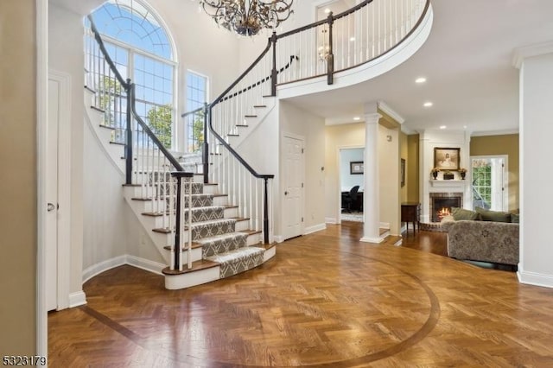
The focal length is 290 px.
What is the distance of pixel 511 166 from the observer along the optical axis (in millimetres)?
8820

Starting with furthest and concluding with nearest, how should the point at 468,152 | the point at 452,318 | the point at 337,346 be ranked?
the point at 468,152 > the point at 452,318 > the point at 337,346

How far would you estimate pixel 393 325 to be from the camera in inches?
94.3

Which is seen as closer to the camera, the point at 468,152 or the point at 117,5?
the point at 117,5

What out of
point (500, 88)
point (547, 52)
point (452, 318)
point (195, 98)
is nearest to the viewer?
point (452, 318)

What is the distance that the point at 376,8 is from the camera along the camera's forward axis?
550 centimetres

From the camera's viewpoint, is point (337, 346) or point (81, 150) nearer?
point (337, 346)

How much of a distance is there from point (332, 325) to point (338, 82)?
3.76 metres

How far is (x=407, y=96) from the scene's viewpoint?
5.22m

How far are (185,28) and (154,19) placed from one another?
73 cm

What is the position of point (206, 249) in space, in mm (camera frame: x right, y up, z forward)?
(-882, -817, 3678)

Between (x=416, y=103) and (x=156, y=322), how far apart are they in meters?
5.62

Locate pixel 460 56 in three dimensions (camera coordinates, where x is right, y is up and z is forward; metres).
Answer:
(2.24, 1.55, 3.56)

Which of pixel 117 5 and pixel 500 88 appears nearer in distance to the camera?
pixel 500 88

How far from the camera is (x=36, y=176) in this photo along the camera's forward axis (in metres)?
1.30

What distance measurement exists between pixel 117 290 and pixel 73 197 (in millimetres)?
1104

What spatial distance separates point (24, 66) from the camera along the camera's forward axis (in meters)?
1.26

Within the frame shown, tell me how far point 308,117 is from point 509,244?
4205mm

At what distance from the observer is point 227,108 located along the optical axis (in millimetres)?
6066

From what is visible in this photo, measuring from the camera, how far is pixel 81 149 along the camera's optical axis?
278cm

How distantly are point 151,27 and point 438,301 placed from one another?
23.7 feet

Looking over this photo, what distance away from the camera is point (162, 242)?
356 centimetres

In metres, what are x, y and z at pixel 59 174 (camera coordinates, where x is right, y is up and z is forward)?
(-1.93, 0.08, 2.61)
